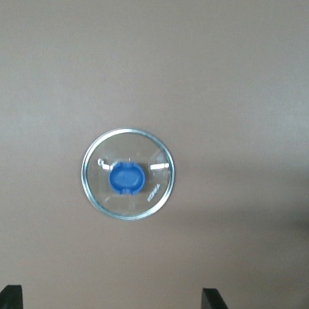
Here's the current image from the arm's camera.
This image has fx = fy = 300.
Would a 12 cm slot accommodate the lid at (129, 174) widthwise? Nope.
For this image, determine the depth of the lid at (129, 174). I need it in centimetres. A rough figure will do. 52 cm.
